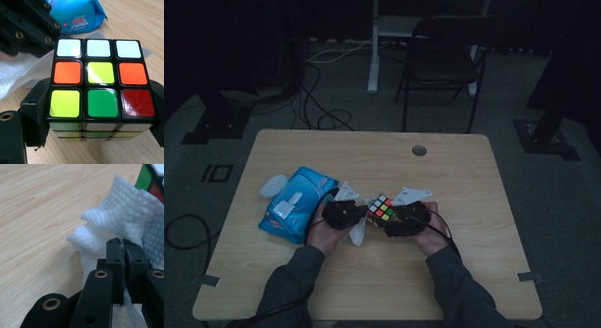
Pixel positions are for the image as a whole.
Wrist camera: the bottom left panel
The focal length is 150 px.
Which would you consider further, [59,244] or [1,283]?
[59,244]

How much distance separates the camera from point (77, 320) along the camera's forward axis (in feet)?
0.158

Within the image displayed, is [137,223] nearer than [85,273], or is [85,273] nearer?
[137,223]

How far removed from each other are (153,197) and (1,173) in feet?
0.873

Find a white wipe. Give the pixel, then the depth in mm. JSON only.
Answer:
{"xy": [126, 228], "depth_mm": 86}

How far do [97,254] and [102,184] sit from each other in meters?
0.162

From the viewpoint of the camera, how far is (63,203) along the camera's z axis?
22.0 centimetres

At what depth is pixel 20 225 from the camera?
0.652 feet

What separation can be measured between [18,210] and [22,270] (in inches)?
3.56

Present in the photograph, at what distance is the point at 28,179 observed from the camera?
0.252 m

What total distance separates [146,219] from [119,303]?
0.150 ft

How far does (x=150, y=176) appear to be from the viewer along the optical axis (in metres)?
0.076

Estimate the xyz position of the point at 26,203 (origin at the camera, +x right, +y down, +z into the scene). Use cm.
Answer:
(-7.6, -5.9, 22.1)

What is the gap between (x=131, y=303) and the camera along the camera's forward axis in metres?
0.074

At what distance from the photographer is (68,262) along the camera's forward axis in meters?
0.168

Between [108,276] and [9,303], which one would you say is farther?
[9,303]

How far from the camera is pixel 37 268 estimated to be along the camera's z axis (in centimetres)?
16.5

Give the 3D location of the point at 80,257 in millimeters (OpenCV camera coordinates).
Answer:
(0, 13, 168)
